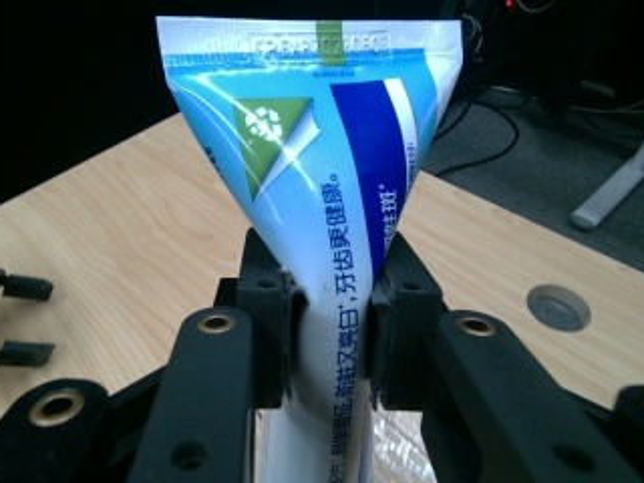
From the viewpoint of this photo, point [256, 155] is 3 inches away.
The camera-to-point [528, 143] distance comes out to 64 inches.
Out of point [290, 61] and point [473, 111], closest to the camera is point [290, 61].
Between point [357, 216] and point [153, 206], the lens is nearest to point [357, 216].
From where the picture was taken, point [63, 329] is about 15 inches away.
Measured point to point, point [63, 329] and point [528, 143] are 64 inches apart.
